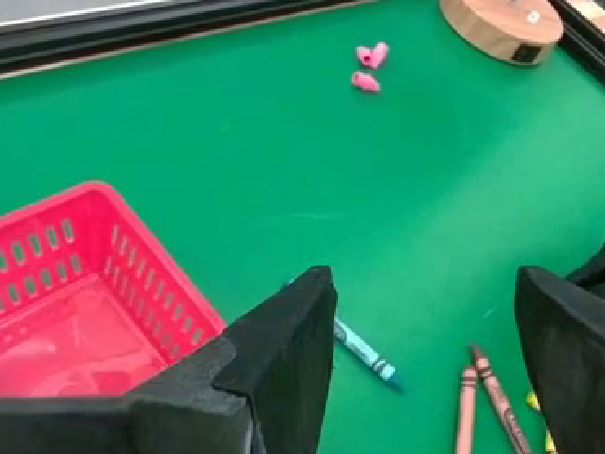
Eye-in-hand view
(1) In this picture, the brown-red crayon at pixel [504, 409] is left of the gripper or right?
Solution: Right.
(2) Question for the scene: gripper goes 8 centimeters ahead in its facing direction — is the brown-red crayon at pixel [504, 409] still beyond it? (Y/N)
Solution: Y.
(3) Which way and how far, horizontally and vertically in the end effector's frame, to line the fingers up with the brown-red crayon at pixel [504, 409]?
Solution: Right by 6.5 centimeters and down by 16.5 centimeters.
